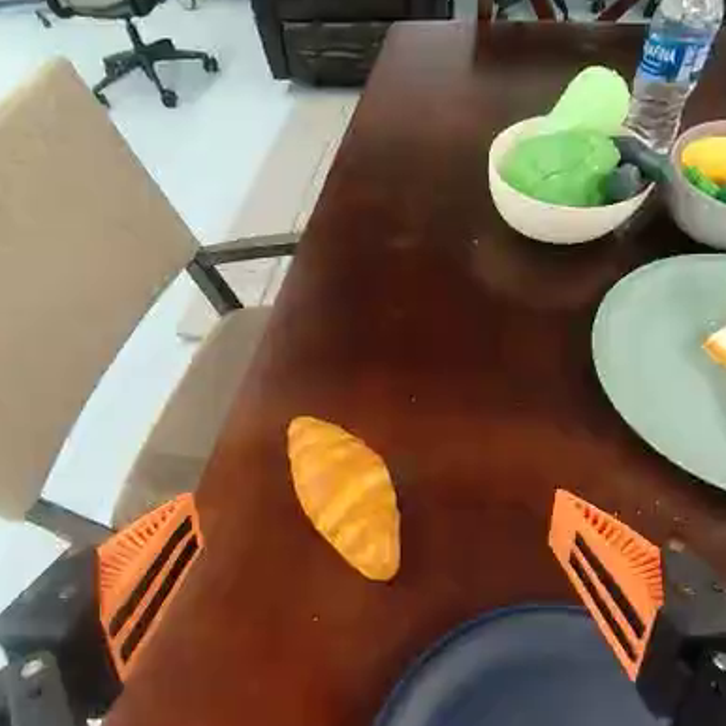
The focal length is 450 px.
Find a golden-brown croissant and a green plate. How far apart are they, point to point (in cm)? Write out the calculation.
Golden-brown croissant: pixel (345, 495), depth ≈ 31.0 cm
Green plate: pixel (661, 367), depth ≈ 38.6 cm
Offset across the image ≈ 28.3 cm
Depth offset = 38.6 − 31.0 = 7.6 cm
Straight-line distance = √(offset across the image² + depth offset²) = √(28.3² + 7.6²) = 29.3 cm
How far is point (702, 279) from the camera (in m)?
0.42
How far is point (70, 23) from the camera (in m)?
2.77
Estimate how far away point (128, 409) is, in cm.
118.4
